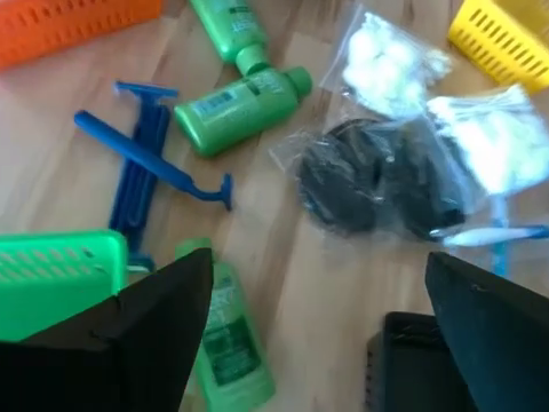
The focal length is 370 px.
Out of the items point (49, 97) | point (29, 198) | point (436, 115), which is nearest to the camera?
point (29, 198)

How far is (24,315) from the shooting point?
0.21 metres

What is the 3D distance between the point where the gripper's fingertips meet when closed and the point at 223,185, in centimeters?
12.4

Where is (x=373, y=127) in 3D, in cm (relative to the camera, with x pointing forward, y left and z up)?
(28.1, -7.6, 6.0)

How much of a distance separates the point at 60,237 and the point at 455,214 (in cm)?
24.5

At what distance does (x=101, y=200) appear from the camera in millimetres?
239

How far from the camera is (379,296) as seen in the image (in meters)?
0.25

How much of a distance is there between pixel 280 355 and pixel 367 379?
55 mm

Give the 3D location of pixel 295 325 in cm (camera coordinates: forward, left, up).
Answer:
(23.5, -1.4, -7.6)

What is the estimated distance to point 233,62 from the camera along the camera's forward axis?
280mm

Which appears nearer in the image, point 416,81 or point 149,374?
point 149,374

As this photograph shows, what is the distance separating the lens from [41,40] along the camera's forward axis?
0.817 feet

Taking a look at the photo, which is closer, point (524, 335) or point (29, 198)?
point (524, 335)

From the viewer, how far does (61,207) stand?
23.4 centimetres

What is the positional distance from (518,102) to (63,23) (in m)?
0.34

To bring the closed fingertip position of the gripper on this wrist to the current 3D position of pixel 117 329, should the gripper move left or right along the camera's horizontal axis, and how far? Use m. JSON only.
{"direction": "left", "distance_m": 0.041}

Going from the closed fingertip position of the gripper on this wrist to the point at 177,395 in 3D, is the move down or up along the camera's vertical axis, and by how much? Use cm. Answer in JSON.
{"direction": "down", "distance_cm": 2.3}

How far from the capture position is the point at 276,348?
22.9 cm

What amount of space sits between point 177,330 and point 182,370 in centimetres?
1.1

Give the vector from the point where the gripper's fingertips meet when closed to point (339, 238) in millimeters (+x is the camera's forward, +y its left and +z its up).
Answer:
(150, -32, -3)

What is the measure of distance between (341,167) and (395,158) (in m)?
0.04

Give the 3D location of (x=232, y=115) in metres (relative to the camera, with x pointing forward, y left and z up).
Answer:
(0.249, 0.027, 0.061)

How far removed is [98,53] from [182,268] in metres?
0.24

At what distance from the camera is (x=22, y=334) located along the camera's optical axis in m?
0.21

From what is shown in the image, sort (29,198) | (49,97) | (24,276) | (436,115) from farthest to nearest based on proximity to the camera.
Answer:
(436,115) → (49,97) → (29,198) → (24,276)

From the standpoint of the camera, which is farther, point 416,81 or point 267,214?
point 416,81

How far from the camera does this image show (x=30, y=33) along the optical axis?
240 millimetres
